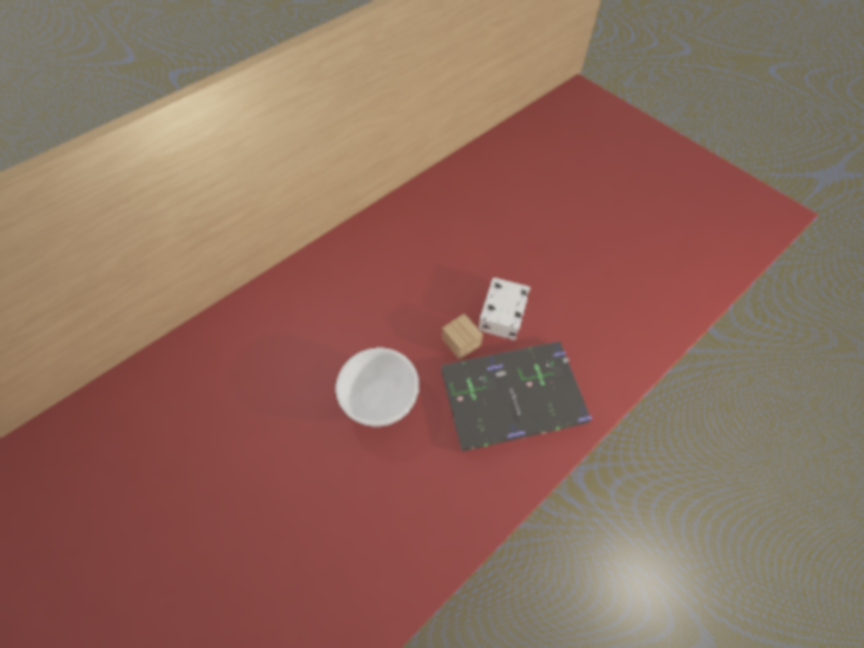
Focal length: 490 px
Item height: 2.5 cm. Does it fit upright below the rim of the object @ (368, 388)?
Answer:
Yes.
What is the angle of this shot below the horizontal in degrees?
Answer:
60 deg.
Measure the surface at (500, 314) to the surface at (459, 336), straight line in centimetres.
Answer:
8.7 cm.
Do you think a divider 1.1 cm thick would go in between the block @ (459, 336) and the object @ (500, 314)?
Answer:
Yes.
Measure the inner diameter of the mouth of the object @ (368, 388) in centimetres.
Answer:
12.6 cm.
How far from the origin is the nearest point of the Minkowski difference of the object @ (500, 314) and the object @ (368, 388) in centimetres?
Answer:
15.8 cm.
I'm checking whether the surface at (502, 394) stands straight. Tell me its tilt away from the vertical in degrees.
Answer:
90 deg.
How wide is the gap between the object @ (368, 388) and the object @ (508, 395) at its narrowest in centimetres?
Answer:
5.5 cm.
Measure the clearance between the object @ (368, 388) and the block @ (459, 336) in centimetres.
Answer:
9.1 cm.
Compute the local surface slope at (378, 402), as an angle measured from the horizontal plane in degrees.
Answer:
1 deg.
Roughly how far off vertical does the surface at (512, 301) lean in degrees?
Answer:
90 deg.
